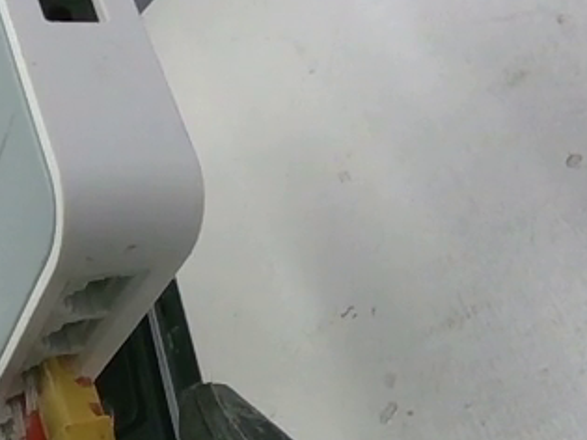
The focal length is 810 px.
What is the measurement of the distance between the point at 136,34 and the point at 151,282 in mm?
38

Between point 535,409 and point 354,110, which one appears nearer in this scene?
point 535,409

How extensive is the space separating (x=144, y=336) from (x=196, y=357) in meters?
0.051

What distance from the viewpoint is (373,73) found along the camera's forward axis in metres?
0.511

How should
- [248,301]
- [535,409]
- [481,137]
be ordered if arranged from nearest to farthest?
[535,409]
[481,137]
[248,301]

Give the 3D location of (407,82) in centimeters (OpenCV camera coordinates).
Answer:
(6.0, -7.6, 49.1)

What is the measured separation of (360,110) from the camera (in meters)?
0.506

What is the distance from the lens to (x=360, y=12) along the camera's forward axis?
0.535 meters

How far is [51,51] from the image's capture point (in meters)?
0.114

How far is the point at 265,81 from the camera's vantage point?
56.9 centimetres

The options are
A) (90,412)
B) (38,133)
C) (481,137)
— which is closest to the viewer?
(38,133)

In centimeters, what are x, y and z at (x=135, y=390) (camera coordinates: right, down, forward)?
(-10.6, 11.5, 53.4)

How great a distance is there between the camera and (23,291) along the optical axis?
0.121 metres

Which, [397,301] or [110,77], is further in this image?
[397,301]

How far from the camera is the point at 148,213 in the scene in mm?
112

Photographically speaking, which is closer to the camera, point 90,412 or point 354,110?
point 90,412

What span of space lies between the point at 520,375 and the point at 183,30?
1.291 feet

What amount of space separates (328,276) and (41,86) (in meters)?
0.371

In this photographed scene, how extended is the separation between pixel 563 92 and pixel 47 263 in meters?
0.360

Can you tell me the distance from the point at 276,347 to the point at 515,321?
0.138 m

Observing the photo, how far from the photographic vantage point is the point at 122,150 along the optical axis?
0.111m

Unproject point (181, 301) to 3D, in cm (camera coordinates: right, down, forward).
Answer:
(-7.6, 5.4, 54.6)

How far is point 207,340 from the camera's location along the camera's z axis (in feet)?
1.698
